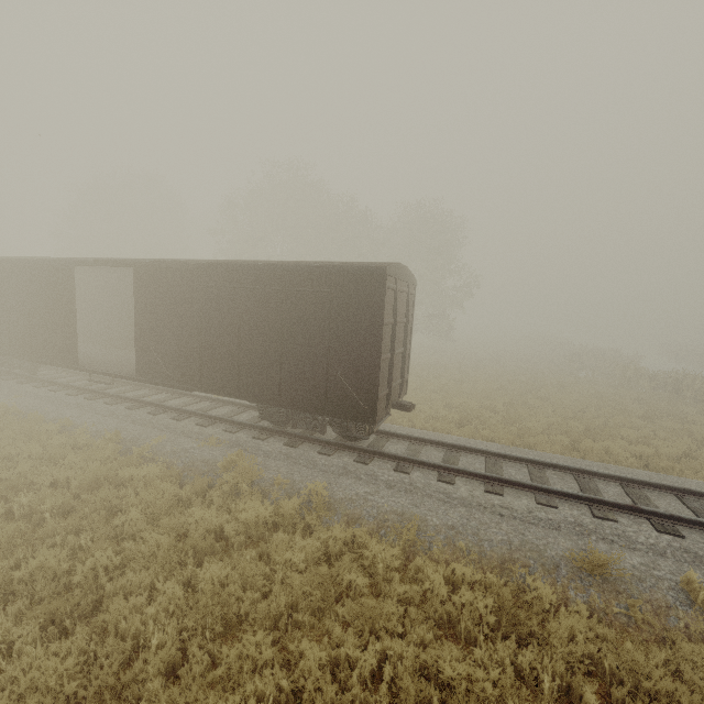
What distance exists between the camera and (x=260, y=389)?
9.44 metres

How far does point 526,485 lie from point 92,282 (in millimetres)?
19001

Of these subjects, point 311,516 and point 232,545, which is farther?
point 311,516

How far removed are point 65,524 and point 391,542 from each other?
5821 millimetres

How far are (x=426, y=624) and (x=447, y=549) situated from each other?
1420mm

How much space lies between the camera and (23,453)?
8.88m

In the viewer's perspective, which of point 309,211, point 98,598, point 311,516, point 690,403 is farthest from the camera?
point 309,211

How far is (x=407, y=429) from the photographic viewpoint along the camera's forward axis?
11977 millimetres

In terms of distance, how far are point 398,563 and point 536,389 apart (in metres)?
18.1

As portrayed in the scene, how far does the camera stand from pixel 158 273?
10281 mm

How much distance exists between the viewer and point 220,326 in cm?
970

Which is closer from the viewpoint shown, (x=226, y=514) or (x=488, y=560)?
(x=488, y=560)

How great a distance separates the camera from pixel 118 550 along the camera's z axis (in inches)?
232

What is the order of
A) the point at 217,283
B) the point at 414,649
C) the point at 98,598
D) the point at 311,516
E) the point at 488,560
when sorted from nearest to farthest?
the point at 414,649 < the point at 98,598 < the point at 488,560 < the point at 311,516 < the point at 217,283

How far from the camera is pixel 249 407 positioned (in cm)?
1242

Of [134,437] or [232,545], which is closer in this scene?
[232,545]

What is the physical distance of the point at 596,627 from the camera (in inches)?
198

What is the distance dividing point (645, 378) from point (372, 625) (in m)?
25.9

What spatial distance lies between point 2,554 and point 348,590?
5.53m

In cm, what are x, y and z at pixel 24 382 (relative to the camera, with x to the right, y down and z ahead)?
(-1309, 121, 1408)

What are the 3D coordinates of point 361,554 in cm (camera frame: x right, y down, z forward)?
(17, 379, 657)

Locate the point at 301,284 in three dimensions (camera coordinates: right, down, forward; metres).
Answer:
(-1.23, -1.66, 8.66)
